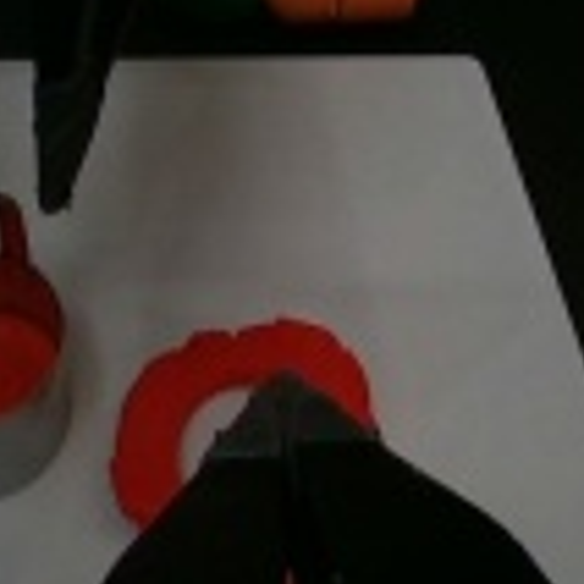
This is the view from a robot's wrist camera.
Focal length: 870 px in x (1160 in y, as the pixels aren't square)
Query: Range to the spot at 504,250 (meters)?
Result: about 0.365 m
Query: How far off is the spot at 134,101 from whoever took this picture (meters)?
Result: about 0.387 m
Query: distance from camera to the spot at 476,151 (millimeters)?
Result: about 394 mm
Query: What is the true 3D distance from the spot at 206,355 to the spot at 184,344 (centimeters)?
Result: about 1.1 cm
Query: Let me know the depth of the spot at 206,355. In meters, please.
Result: about 0.318 m
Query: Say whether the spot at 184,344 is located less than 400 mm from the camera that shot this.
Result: yes
